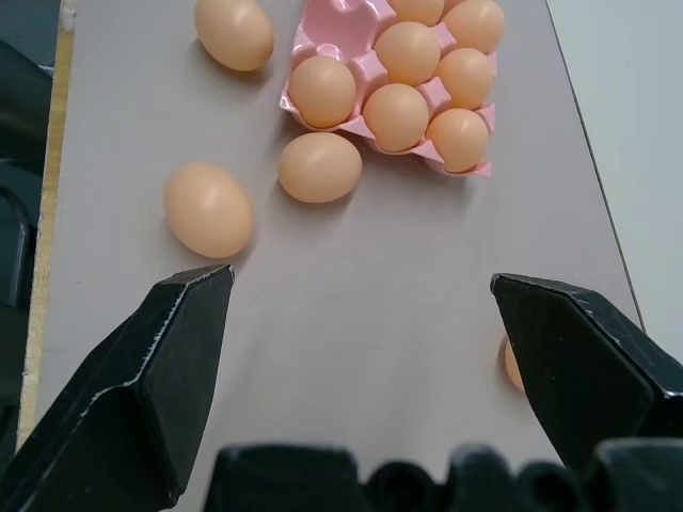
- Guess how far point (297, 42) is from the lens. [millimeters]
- 248 millimeters
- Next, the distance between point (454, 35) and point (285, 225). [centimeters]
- 18.1 centimeters
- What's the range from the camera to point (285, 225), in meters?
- 0.235 meters
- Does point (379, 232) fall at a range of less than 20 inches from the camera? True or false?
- True
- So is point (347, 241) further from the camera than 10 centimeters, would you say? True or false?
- True
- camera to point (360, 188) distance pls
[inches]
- 10.2 inches
